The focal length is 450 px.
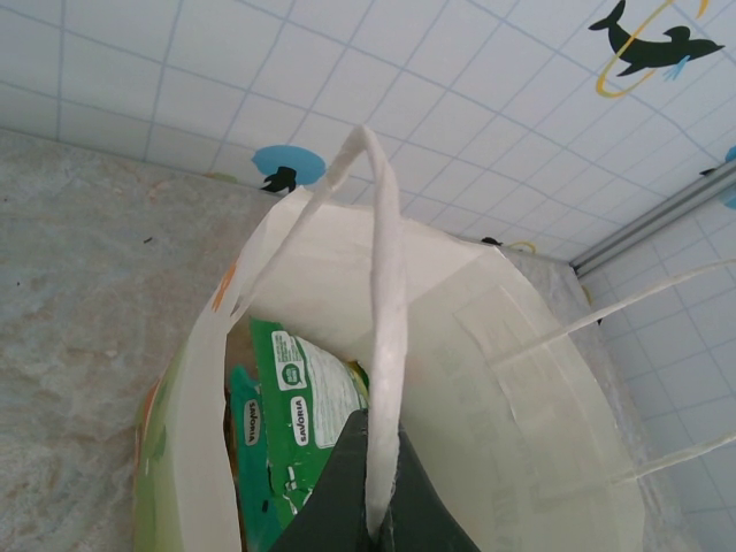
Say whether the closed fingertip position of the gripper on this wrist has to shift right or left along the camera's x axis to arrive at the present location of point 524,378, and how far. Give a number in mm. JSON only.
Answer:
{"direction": "right", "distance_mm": 85}

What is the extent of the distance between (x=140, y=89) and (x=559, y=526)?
0.474 metres

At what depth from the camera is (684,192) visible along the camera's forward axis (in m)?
0.738

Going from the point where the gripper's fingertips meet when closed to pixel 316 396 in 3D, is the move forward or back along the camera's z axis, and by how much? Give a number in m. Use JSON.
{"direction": "forward", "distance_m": 0.130}

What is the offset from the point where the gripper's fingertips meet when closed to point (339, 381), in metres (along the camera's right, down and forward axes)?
(-0.016, 0.025, 0.157)

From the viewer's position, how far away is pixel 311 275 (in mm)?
231

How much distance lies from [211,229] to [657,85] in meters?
0.547

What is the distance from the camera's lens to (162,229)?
438mm

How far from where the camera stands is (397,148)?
55.1cm

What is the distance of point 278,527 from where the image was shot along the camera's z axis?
184 millimetres

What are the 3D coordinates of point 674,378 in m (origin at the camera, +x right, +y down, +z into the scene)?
(0.511, 0.167, 0.739)

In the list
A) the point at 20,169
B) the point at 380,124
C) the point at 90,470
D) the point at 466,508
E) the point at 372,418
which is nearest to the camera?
the point at 372,418

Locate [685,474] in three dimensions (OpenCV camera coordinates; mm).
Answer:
(503, 309, 702)

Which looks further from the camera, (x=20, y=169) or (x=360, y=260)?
(x=20, y=169)

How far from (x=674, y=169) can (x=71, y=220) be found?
802mm

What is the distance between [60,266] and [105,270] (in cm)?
3.3

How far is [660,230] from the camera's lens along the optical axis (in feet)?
2.561

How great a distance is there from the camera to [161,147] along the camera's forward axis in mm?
483

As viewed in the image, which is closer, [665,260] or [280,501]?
[280,501]

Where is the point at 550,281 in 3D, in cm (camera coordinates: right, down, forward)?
(31.9, 0.5, 78.2)

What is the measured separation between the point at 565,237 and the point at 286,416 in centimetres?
73.9

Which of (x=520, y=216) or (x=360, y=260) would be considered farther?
(x=520, y=216)

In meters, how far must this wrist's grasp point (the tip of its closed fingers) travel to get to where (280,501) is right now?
0.116

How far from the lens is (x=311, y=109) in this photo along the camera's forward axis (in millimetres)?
478

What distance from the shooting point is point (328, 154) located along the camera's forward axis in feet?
1.763

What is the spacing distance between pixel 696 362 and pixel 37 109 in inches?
36.93

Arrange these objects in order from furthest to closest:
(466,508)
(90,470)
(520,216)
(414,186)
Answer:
(520,216), (414,186), (90,470), (466,508)
